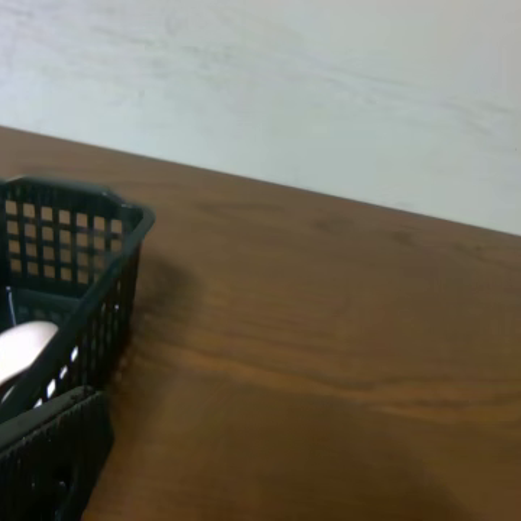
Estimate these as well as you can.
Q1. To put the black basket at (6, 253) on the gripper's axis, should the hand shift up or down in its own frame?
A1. Down

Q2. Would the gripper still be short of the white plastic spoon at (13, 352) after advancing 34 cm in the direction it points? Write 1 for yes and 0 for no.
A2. 0

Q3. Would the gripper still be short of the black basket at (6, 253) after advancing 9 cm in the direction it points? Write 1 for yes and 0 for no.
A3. 1

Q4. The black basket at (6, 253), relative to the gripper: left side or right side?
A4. Left

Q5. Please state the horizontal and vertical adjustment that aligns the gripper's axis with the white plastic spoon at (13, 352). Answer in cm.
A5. Left 19.1 cm and down 9.9 cm

